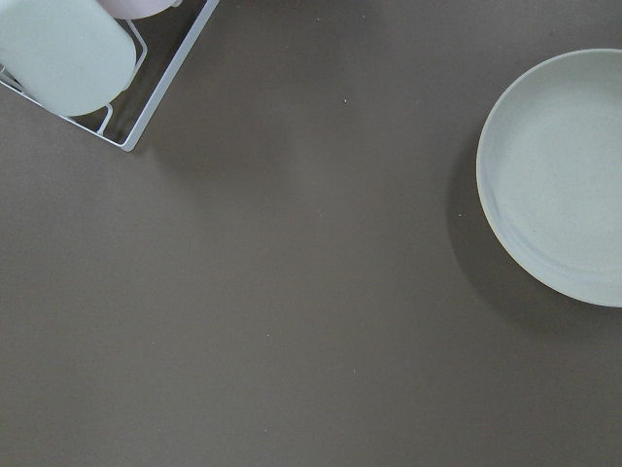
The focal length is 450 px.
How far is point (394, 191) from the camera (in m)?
0.37
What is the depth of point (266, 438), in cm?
35.3
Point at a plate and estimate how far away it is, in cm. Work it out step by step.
Location: (549, 151)
Opposite edges: (549, 59), (549, 285)
Size in pixels = 285 - 59 = 226 px
Real size ≈ 17.7 cm
Depth = focal length × real size / size in pixels = 450 × 17.7 / 226 = 35.2 cm
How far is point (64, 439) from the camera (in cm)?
36.0
